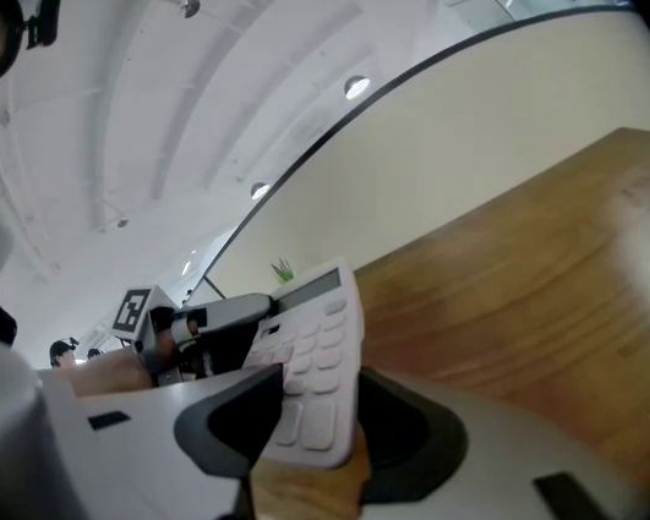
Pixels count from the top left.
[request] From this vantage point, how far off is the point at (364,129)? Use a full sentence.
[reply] From where the picture was taken, the point at (364,129) is about 29 centimetres away.
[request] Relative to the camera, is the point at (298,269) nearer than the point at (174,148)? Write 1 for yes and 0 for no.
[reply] 1
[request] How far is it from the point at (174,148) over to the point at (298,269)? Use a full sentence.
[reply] The distance separating the point at (174,148) and the point at (298,269) is roughly 399 centimetres.
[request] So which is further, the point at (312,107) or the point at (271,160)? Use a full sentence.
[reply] Between the point at (312,107) and the point at (271,160), the one lying at greater depth is the point at (271,160).
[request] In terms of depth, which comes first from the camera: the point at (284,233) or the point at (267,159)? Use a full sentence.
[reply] The nearer to the camera, of the point at (284,233) and the point at (267,159), is the point at (284,233).
